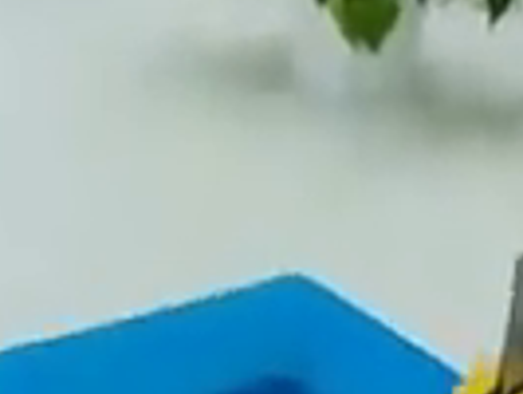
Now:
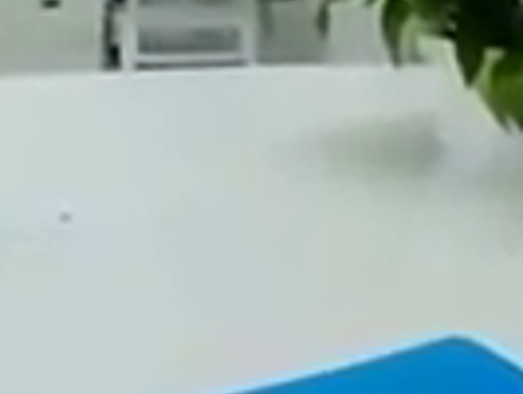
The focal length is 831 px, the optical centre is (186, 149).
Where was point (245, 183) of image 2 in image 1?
[90, 102]
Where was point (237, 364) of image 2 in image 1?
[72, 297]
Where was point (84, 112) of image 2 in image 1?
out of view
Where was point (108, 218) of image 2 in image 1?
out of view
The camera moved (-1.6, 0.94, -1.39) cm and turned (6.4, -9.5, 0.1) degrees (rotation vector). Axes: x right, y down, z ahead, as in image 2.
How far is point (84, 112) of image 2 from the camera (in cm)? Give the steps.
Same point in image 1: out of view, so can't triangulate
Depth ≈ 95.2 cm
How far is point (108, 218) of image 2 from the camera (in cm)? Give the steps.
Same point in image 1: out of view, so can't triangulate
Depth ≈ 63.1 cm
